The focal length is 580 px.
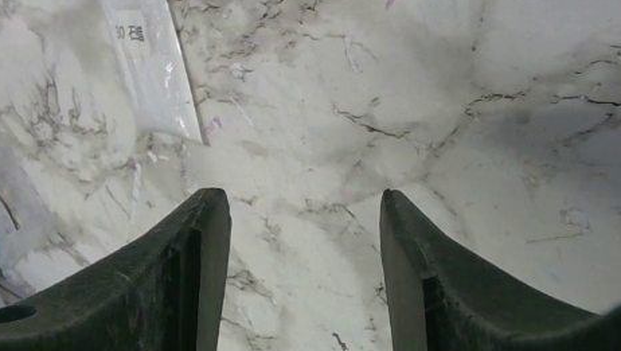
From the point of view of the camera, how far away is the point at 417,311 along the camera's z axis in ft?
0.30

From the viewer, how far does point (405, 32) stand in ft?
0.53

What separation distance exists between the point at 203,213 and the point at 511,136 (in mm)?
82

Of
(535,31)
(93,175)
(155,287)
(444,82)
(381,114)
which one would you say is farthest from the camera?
(93,175)

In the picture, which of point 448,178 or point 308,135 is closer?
point 448,178

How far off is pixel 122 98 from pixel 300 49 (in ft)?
0.46

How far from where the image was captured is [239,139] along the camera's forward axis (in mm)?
240

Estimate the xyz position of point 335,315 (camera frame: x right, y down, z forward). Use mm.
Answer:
(11, 58, 249)

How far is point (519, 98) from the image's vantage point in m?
0.15

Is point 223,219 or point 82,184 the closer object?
point 223,219

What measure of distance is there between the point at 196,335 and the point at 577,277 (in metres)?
0.10

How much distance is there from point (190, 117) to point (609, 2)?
183 millimetres

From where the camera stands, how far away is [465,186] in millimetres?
170

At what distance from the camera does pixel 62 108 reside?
36.0 cm

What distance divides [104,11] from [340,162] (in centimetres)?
14.8

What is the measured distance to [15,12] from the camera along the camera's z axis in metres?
0.35

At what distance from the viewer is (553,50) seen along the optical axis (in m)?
0.13

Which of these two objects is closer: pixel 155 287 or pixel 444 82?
pixel 155 287

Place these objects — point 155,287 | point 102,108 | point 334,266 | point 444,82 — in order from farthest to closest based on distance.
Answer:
1. point 102,108
2. point 334,266
3. point 444,82
4. point 155,287

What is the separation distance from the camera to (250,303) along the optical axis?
0.970 ft

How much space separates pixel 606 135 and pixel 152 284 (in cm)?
10.7

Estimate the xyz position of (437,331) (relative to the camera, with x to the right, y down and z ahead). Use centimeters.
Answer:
(1.6, 2.0, 7.7)

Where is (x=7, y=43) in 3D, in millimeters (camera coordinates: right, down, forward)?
(-199, -87, 379)
